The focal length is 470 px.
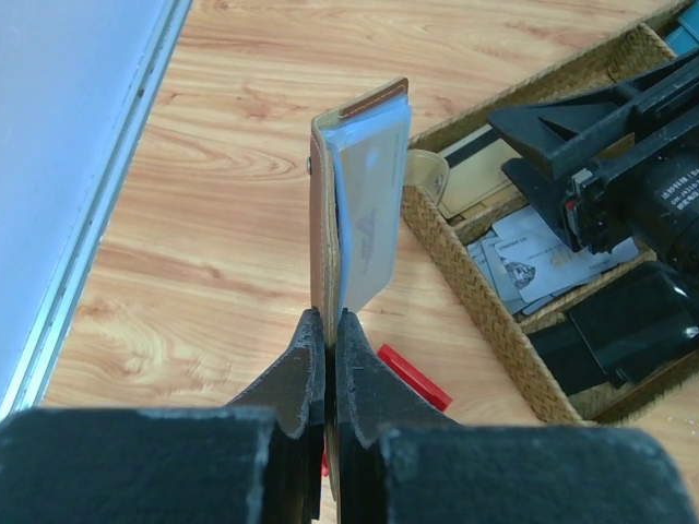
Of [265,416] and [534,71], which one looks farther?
[534,71]

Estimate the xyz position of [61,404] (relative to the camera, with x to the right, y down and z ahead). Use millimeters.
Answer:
(-237, 117, 378)

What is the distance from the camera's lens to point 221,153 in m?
0.449

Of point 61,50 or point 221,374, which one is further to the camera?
point 61,50

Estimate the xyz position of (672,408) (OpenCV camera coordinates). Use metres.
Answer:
(0.248, 0.113, 0.365)

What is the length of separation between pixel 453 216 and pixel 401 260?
5.8 cm

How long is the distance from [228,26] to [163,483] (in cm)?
55.1

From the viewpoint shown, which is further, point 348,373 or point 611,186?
point 611,186

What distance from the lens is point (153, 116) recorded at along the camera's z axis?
46.7 centimetres

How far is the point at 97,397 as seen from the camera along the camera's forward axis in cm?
37.9

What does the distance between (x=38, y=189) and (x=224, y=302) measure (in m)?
0.196

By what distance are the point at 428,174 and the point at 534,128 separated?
106mm

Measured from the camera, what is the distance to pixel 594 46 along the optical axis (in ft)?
1.346

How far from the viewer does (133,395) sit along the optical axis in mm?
379

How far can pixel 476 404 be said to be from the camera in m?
0.369

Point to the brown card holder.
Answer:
[345, 217]

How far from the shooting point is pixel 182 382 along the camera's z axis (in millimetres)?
381

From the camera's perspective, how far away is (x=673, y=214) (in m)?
0.248
